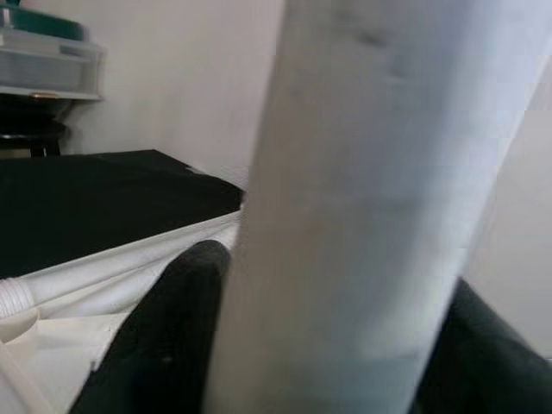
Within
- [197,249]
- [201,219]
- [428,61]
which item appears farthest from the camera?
[201,219]

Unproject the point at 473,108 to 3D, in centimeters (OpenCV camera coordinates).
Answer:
(3.1, -1.5, 5.6)

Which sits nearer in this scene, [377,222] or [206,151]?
[377,222]

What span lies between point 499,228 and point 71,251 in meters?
0.68

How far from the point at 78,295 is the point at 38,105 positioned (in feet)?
2.49

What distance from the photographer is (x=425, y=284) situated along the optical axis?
0.06m

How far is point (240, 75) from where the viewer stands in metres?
0.79

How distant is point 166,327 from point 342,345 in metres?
0.03

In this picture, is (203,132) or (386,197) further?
(203,132)

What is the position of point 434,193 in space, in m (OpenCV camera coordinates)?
(0.026, -0.002, 0.059)

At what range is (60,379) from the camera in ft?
0.98

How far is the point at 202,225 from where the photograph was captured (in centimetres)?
56.4

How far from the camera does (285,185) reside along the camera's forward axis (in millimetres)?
61

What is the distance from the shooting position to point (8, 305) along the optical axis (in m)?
0.32

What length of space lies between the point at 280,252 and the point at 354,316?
18mm

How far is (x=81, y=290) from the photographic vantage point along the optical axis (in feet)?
1.21

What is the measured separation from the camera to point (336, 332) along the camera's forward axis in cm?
6.3

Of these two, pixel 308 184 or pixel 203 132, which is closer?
pixel 308 184

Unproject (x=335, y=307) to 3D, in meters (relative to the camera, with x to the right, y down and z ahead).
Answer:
(0.010, 0.018, 0.062)

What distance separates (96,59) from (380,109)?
1090 millimetres

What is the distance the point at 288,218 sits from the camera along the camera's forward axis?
6.1cm

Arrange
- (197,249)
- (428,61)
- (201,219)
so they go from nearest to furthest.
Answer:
(428,61)
(197,249)
(201,219)

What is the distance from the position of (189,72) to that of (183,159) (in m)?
0.21
